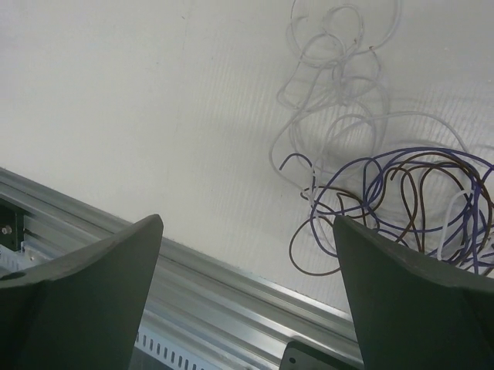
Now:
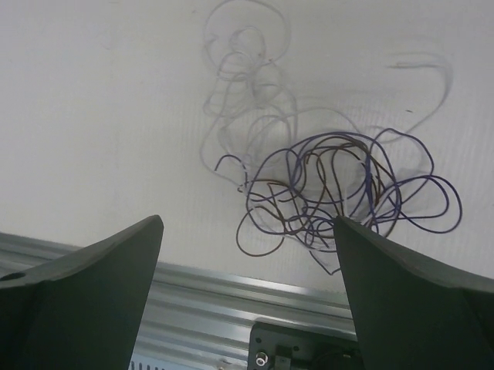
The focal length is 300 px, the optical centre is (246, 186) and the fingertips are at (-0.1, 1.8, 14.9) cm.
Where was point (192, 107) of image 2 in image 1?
[265, 93]
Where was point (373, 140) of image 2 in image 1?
[491, 166]
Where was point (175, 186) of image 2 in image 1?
[231, 178]
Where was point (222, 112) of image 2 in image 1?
[299, 103]
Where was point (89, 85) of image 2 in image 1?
[160, 55]
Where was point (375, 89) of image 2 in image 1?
out of view
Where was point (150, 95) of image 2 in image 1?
[220, 73]
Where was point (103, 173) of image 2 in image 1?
[159, 149]
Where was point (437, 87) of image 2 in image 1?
out of view
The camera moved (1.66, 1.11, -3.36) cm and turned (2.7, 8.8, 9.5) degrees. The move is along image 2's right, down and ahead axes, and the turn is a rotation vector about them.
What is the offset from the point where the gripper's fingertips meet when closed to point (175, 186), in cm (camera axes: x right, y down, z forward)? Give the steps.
Match in image 1: (231, 178)
Lens distortion: small, but the point shifts too little to triangulate reliably
Depth by eye ≈ 31.7 cm
Right of the camera = (x − centre x) × depth ÷ focal length = (175 − 246) × 31.7 ÷ 300 = -7.5 cm
Down from the camera = (y − centre y) × depth ÷ focal length = (186 − 186) × 31.7 ÷ 300 = 0.0 cm
From the fingertips = (right, down, depth) − fingertips = (-7.5, 0.0, 31.7) − (-0.1, 1.8, 14.9) = (-7.4, -1.8, 16.8) cm
Between the fingers? no
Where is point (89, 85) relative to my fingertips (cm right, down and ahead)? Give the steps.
Match in image 1: (160, 55)
Lens distortion: small
Corrected for the turn = (160, 55) rotated by (-2.7, -8.8, -9.5) degrees = (89, 84)
Parallax in y = 84 − 85 = -1 px, too small to triangulate
Depth by eye ≈ 31.6 cm
Right of the camera ≈ -16.7 cm
Down from the camera ≈ -10.7 cm
From the fingertips = (right, down, depth) − fingertips = (-16.7, -10.7, 31.6) − (-0.1, 1.8, 14.9) = (-16.6, -12.5, 16.7) cm
Between the fingers? no
